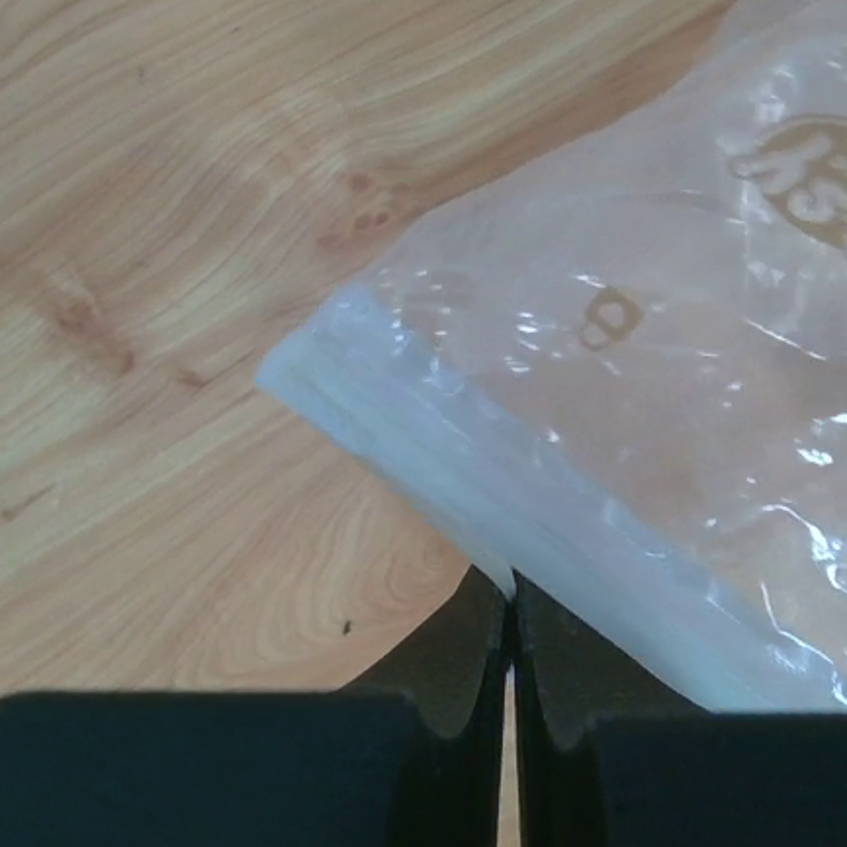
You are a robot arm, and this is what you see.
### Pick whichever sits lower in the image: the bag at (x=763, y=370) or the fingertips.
The fingertips

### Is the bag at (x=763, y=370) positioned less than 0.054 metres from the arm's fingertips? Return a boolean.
False

